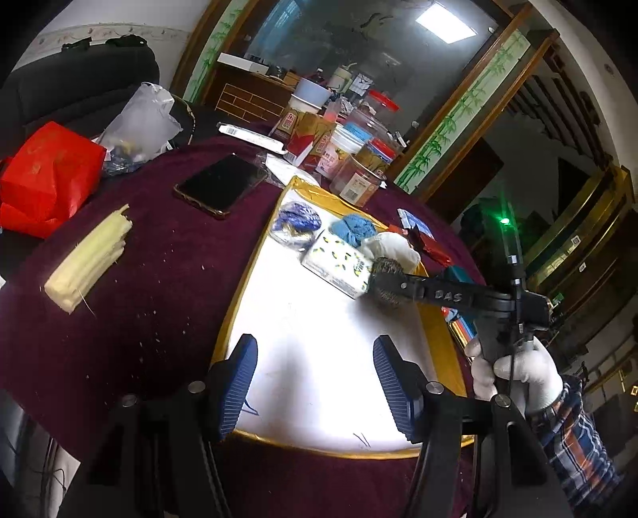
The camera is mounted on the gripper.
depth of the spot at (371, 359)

About 21.9 centimeters from the camera.

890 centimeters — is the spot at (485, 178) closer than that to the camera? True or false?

true

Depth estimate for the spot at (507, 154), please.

It's about 324.6 centimeters away.

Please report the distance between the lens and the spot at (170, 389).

The camera is 12.2 centimeters from the spot at (170, 389).

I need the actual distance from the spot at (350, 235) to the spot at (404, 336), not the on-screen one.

Close to 14.2 centimeters.

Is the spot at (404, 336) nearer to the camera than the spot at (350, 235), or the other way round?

I'd say the spot at (404, 336).

